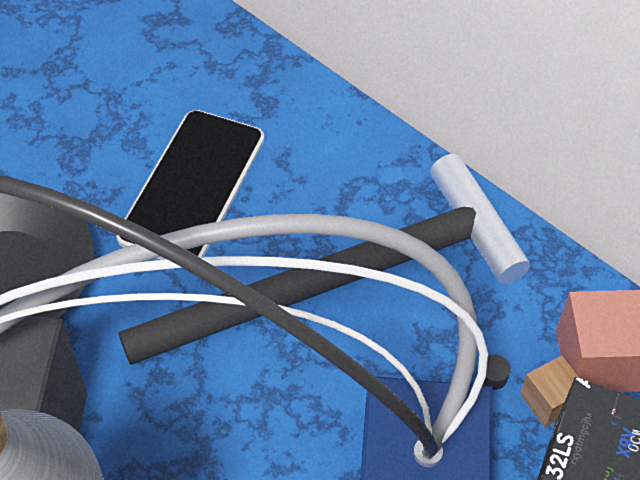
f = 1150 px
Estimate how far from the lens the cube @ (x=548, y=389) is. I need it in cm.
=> Roughly 77.5 centimeters.
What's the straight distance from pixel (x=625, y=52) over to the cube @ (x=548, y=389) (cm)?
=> Roughly 43.3 centimeters.
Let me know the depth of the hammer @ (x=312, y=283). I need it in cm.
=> Roughly 83.0 centimeters.
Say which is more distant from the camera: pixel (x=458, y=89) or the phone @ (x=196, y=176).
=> Pixel (x=458, y=89).
